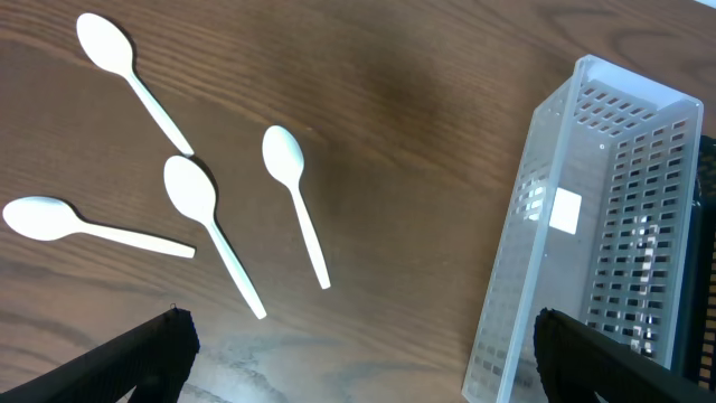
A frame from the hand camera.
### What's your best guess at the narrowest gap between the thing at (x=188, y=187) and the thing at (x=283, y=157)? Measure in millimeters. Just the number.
52

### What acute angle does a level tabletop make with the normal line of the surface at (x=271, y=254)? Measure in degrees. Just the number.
90

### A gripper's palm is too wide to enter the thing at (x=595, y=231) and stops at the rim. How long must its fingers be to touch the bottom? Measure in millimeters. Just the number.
92

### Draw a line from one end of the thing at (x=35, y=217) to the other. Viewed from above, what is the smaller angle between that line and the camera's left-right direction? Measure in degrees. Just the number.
8

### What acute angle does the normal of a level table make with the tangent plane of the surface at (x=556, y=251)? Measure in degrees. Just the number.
90

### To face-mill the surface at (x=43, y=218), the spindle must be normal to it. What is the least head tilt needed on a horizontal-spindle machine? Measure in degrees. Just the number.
88

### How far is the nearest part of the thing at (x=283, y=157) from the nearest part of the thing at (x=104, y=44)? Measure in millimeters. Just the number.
66

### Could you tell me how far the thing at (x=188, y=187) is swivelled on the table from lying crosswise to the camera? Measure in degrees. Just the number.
52

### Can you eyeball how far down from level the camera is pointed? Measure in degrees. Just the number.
77

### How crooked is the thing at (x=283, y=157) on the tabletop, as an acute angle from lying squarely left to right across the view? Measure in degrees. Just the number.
67

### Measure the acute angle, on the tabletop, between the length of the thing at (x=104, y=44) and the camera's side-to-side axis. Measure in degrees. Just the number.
45

